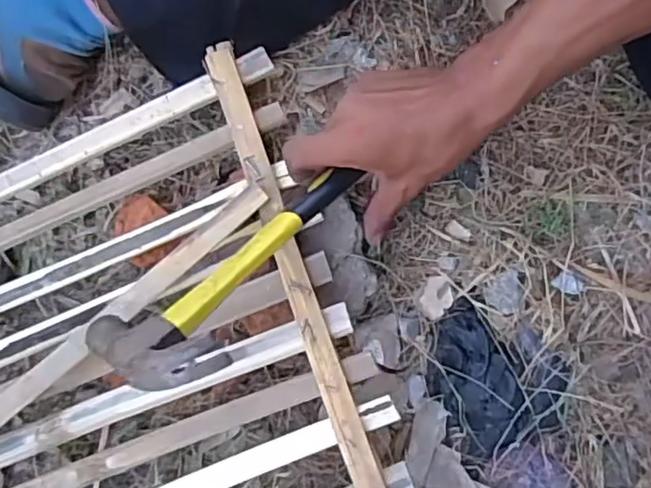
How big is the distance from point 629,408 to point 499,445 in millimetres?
99

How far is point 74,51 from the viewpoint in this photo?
449mm

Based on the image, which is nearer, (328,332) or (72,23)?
(328,332)

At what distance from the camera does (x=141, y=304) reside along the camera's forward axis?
0.410 meters

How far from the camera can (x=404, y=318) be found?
0.446 metres

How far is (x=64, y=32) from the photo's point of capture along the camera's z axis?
43.9 cm

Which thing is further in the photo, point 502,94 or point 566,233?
point 566,233

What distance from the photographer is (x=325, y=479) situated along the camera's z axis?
439 millimetres

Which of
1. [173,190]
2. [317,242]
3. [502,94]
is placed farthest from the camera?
[173,190]

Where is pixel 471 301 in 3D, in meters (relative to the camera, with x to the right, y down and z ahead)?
(0.106, 0.041, 0.435)

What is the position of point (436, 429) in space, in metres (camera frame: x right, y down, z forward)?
(0.079, 0.131, 0.432)

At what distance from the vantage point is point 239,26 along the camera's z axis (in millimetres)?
441

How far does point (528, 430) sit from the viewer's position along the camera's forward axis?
425 mm

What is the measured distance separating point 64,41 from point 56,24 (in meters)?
0.012

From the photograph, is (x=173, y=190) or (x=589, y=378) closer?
(x=589, y=378)

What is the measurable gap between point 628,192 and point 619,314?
0.087 metres

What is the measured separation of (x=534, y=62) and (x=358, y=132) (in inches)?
4.26

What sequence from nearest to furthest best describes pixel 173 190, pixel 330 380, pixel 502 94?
pixel 502 94
pixel 330 380
pixel 173 190

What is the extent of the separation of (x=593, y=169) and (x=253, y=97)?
0.258 metres

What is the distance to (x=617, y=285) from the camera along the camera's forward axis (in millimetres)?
413

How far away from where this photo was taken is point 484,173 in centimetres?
43.7

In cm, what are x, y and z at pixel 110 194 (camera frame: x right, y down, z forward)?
(-15.4, -3.6, 44.2)

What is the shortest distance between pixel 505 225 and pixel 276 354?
0.186 m
